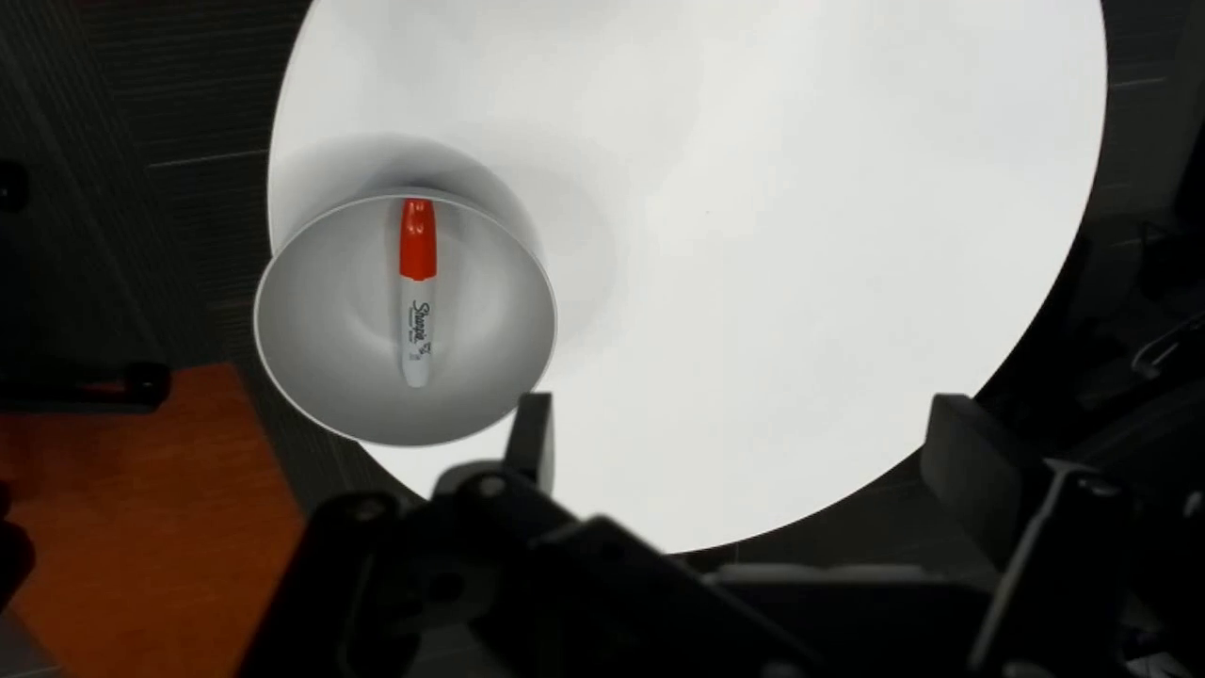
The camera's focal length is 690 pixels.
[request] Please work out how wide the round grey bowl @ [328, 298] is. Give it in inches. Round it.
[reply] 6 in.
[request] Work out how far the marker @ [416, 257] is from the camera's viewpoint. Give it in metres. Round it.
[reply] 0.42 m.
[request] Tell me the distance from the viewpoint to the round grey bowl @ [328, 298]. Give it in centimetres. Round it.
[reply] 43 cm.
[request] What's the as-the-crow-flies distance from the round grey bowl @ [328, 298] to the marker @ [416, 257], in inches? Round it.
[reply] 3 in.
